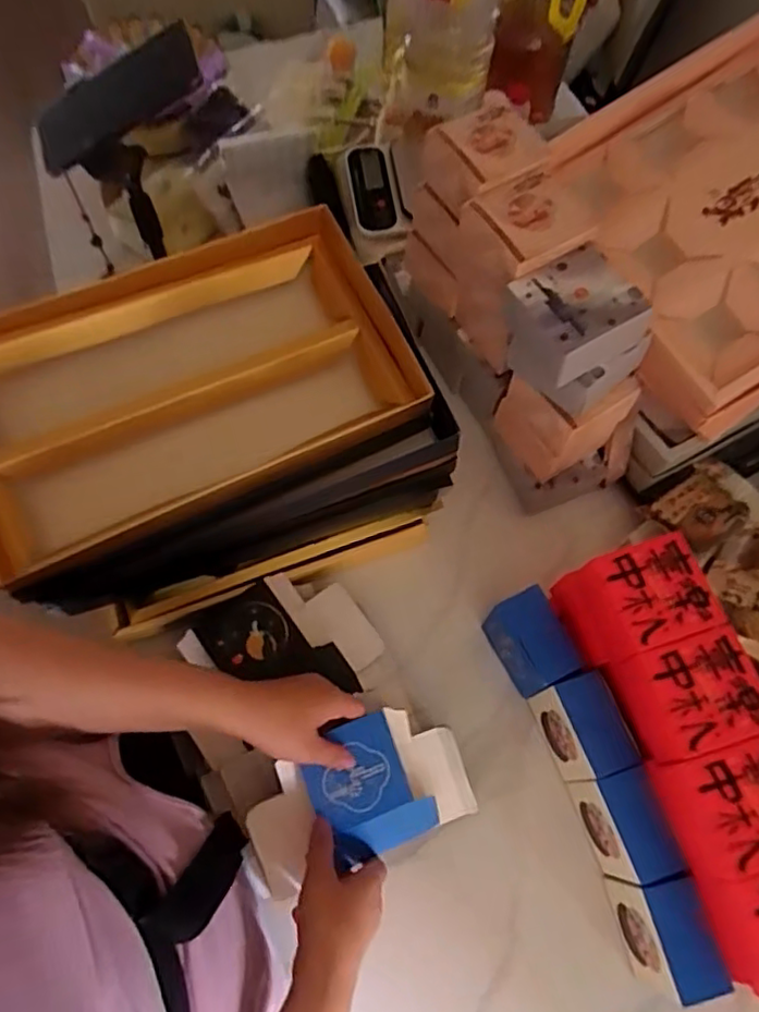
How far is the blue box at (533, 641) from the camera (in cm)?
65.0
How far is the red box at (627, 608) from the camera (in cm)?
58.4
